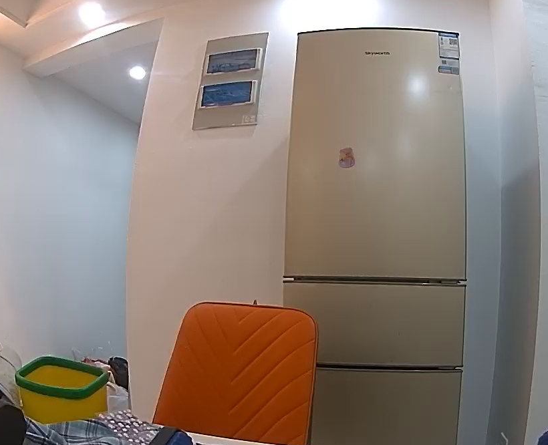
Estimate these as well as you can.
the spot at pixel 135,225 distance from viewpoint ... 195 cm
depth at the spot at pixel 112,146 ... 346 cm
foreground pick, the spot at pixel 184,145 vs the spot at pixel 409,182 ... The spot at pixel 409,182
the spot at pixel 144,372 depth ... 184 cm
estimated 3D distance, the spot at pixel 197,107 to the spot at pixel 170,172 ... 34 cm
